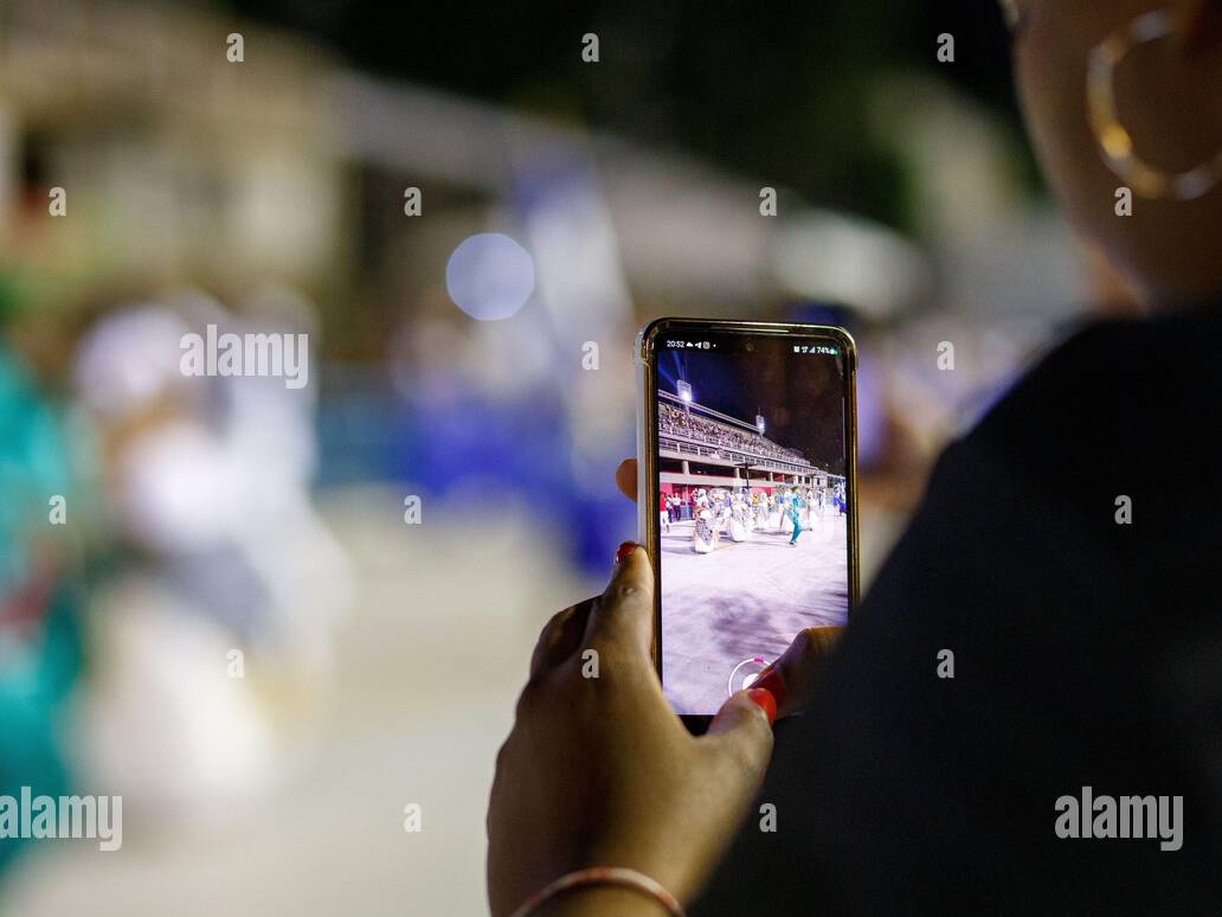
What is the depth value of the gold hoop earring, in centimetres? No need to be exact. Spell it out. Seventy-one centimetres.
Roughly how far is the pink beaded bracelet at (552, 891) from the gold hoop earring at (1124, 141) in the actual scene, in centimetres? No need to be exact. Spell it out. Twenty-nine centimetres.
Tell me the distance from the viewpoint to the pink beaded bracelet. In centimetres, please. No need to be exact. Spell it out. Seventy-seven centimetres.
What depth would a depth sensor at the camera report for the smartphone, in centimetres? No need to be exact. Spell it out. Eighty-four centimetres.
Which is the far one, the point at (701, 457) or the point at (1066, 572)? The point at (701, 457).
From this vantage point, how far off is the point at (1138, 608), in centimetres? No need to be exact. Spell it out. Sixty centimetres.
What is the depth value of the point at (694, 635), in centimetres? No need to be exact. Spell it out. Eighty-four centimetres.
